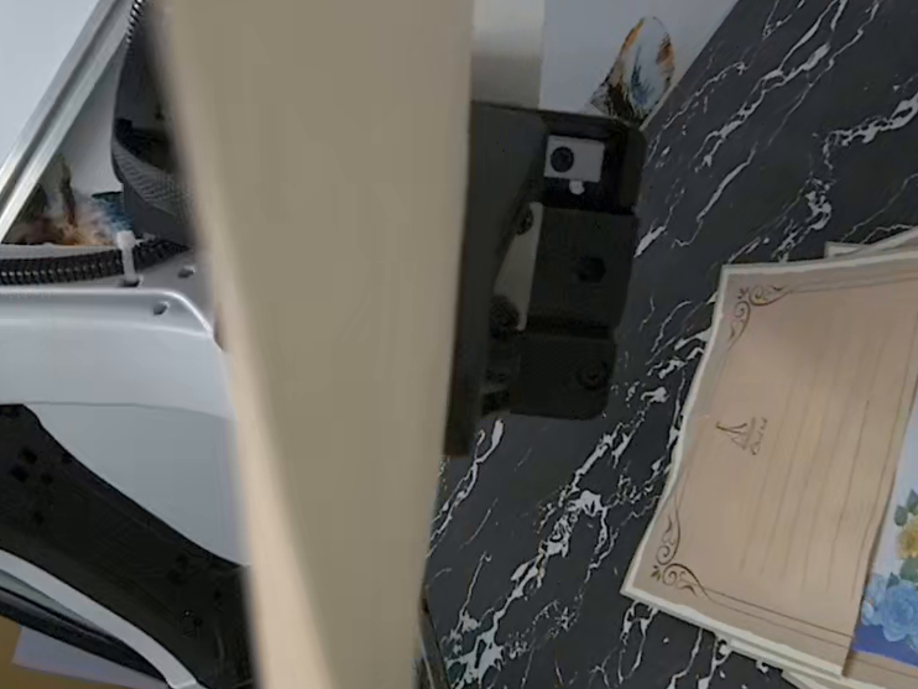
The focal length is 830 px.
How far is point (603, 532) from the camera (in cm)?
51.8
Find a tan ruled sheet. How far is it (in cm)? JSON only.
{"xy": [751, 558], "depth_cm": 39.8}
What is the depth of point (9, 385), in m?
0.336
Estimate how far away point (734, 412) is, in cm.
45.2
